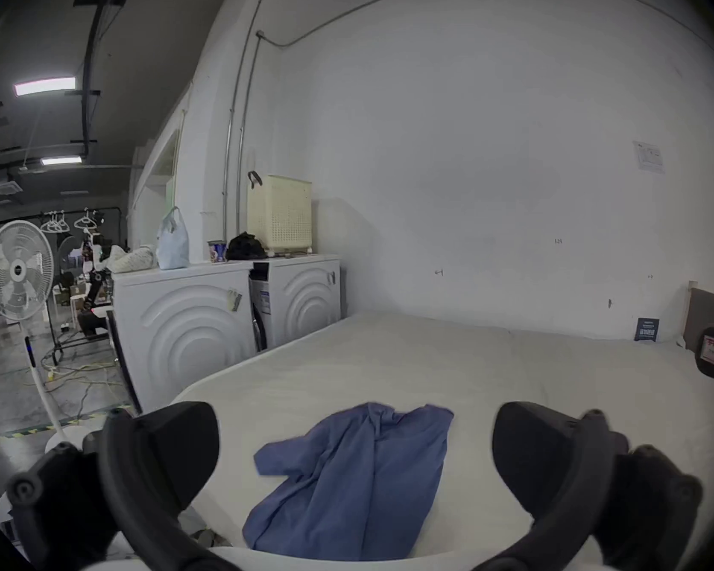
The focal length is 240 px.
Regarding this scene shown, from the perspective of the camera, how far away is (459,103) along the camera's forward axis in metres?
1.05

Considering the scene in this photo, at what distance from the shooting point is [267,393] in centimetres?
60.1

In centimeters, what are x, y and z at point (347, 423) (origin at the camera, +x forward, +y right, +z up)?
(47.3, -1.9, -30.0)

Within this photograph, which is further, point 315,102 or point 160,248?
point 315,102

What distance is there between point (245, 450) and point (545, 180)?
5.071ft

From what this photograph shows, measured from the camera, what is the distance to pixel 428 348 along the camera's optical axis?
2.893ft

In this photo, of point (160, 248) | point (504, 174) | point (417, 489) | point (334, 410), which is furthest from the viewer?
point (504, 174)

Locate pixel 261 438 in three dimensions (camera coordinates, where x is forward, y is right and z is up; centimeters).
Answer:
(43.5, -20.6, -33.3)

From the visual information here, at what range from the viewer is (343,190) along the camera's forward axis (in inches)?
62.01

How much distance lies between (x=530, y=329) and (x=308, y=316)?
1186 millimetres

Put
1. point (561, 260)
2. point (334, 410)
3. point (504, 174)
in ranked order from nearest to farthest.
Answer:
point (334, 410)
point (561, 260)
point (504, 174)

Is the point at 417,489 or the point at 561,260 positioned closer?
the point at 417,489

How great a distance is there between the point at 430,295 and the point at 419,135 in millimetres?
951

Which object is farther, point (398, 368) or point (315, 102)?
point (315, 102)

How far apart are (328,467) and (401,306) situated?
3.834ft

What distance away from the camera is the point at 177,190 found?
5.947 ft

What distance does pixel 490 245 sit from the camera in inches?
44.27

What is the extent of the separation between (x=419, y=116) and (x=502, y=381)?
142.7cm

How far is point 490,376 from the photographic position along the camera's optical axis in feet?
2.11

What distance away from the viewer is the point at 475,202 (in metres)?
1.13

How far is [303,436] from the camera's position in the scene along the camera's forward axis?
1.413ft

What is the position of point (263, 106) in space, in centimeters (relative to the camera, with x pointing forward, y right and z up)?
(172.4, -85.0, 164.9)

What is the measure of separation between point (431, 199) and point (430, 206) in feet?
0.12
